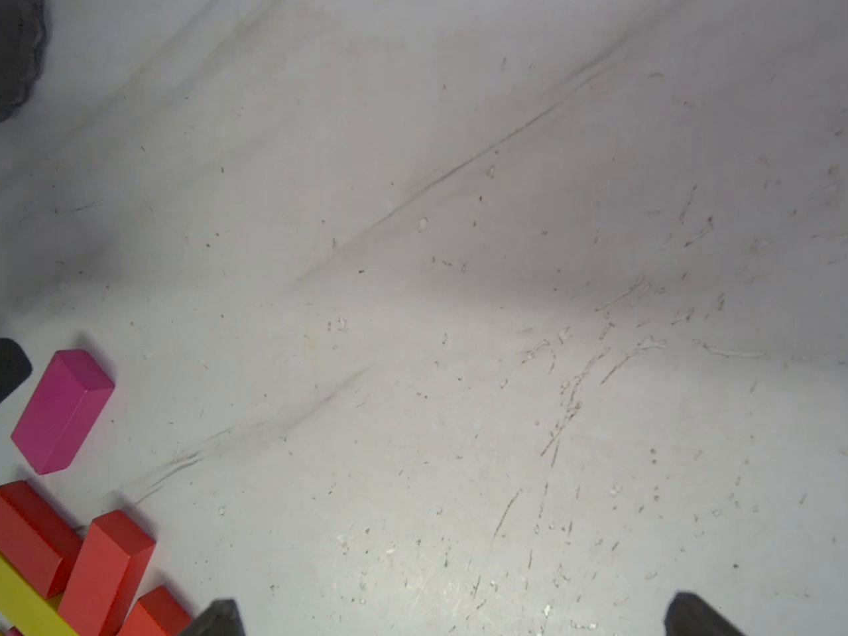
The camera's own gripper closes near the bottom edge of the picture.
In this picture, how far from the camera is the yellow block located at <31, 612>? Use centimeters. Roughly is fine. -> It's about 25 cm away.
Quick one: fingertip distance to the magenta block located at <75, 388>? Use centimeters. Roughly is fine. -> Around 24 cm, I'd say.
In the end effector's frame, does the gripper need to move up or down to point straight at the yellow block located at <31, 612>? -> In gripper coordinates, pointing straight at the yellow block located at <31, 612> requires the gripper to move down.
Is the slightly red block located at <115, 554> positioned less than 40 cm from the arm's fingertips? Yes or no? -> yes
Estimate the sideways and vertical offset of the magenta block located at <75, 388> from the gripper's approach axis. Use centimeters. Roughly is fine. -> The gripper should go 19 cm left and 2 cm down.
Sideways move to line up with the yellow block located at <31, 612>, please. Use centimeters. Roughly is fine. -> About 23 cm left.
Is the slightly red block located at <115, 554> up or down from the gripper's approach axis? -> Go down.
